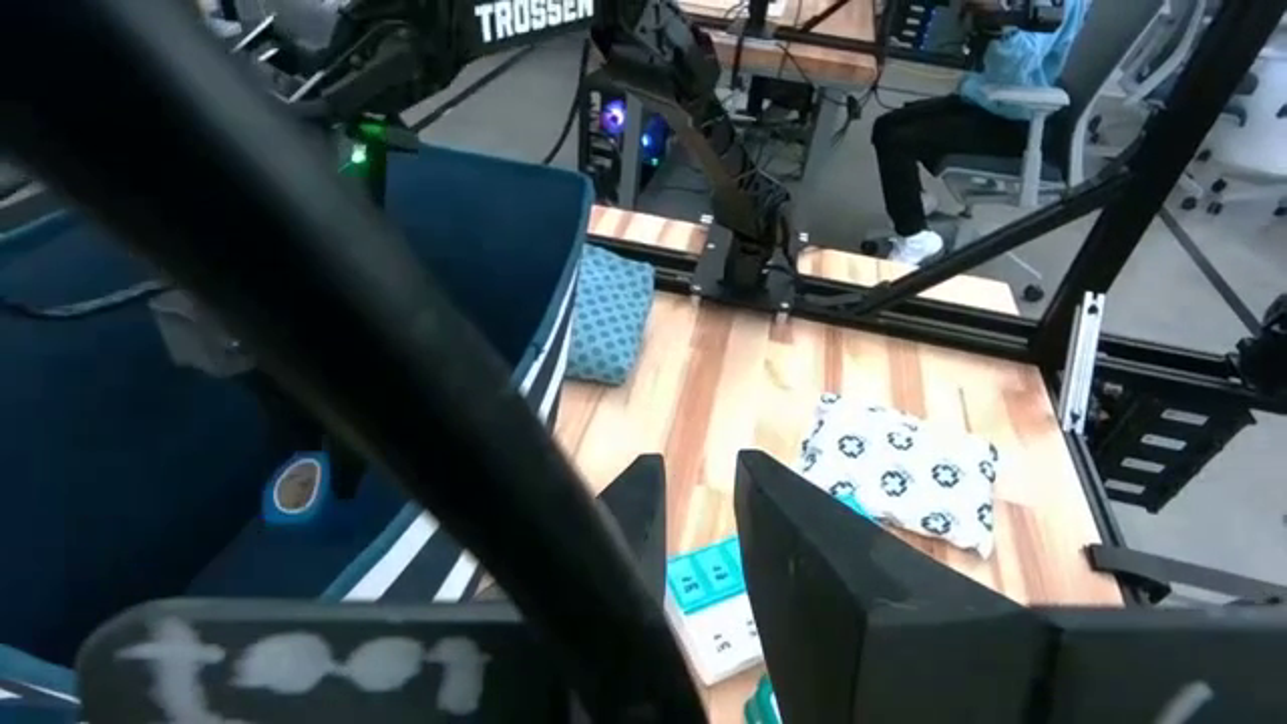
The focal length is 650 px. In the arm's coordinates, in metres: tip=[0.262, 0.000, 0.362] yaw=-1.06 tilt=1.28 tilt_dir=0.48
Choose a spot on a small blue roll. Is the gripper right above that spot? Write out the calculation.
Small blue roll: pixel (296, 491)
Going straight down, the gripper lands: below the image
Offset right in the image ≈ -0.207 m
Offset up in the image ≈ 0.205 m
Image right, in the arm's axes = (cos(yaw), sin(yaw)) = (cos(-1.06), sin(-1.06)) = (0.489, -0.872)
Image up, in the arm's axes = (-sin(yaw), cos(yaw)) = (0.872, 0.489)
Move = offset right * image right + offset up * image up = -0.207 * (0.489, -0.872) + 0.205 * (0.872, 0.489) = (0.078, 0.281) m
Goal = tip + move = (0.262, 0.000) + (0.078, 0.281) = (0.340, 0.281) m
Length of the move = sqrt(0.078^2 + 0.281^2) = 0.292 m
Lined up (within 0.02 m)? 0.292 >= 0.02, so no
